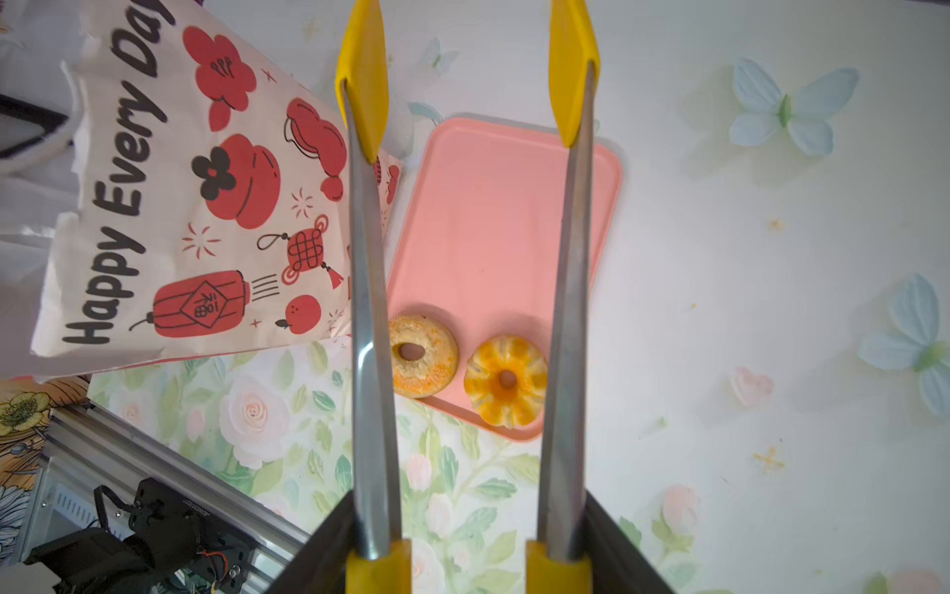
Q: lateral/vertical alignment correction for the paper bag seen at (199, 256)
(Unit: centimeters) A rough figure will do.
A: 17 left, 2 up
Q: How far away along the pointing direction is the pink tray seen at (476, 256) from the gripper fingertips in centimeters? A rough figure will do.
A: 30
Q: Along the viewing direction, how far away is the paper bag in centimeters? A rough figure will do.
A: 21
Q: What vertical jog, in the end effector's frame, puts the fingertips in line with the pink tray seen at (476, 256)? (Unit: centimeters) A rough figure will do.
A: 3 down
